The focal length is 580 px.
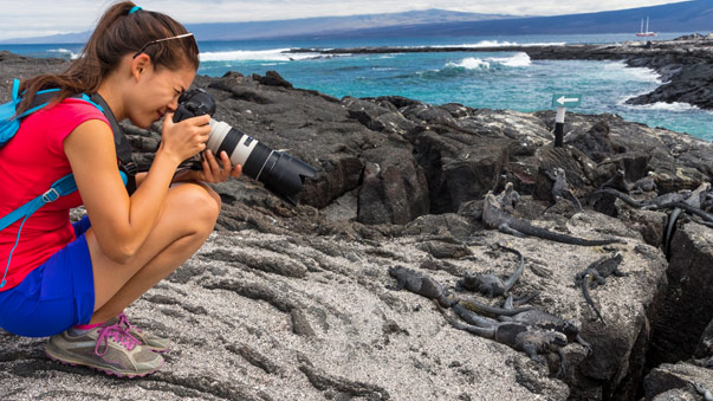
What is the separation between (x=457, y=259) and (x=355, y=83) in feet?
107

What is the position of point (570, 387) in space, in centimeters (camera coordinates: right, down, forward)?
(132, 115, 349)

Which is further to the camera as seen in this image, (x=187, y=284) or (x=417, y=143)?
(x=417, y=143)

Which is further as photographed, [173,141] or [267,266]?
[267,266]

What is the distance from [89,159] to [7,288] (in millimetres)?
600

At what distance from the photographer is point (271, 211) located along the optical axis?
593 centimetres

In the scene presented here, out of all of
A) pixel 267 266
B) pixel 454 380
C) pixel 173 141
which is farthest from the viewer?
pixel 267 266

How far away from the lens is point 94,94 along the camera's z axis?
2.11 meters

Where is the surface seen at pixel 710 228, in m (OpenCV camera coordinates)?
(3.45, 0.28, 5.31)

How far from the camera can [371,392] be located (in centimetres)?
299

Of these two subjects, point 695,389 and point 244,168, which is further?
point 695,389

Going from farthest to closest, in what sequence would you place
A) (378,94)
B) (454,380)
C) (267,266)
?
(378,94) → (267,266) → (454,380)

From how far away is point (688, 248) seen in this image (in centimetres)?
496

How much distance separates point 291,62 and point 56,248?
62.2 m

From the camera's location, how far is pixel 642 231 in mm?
5515

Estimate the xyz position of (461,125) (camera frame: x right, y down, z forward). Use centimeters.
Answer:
(177, -125, 953)

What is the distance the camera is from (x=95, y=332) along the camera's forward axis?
8.13 ft

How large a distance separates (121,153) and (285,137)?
607 cm

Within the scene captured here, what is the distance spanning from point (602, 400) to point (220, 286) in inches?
101

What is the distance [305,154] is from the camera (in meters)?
7.42

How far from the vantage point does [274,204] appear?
609cm

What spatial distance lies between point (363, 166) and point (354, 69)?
146 feet

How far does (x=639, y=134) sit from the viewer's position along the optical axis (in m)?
11.0
